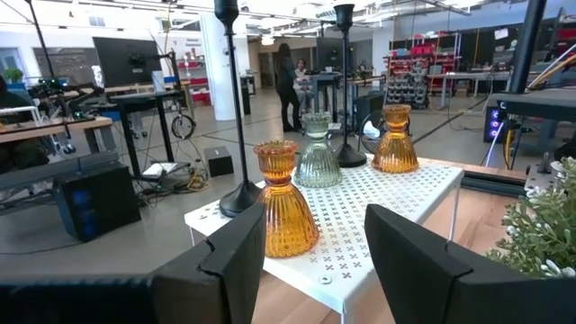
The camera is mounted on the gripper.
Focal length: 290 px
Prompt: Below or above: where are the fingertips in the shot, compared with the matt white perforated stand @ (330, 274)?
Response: above

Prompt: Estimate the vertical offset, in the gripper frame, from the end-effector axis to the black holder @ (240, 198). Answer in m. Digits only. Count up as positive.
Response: -0.09

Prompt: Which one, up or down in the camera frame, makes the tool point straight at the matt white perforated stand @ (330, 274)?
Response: down

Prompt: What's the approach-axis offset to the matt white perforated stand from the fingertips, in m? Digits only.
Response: 0.09

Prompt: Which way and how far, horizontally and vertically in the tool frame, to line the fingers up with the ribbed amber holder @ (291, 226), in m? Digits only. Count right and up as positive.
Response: -0.01, -0.08

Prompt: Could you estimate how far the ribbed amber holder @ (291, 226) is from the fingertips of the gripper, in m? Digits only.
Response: 0.15

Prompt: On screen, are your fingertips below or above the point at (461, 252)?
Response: above

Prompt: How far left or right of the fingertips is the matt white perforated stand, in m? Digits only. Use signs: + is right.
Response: +0.02

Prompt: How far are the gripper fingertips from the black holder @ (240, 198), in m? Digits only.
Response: 0.23

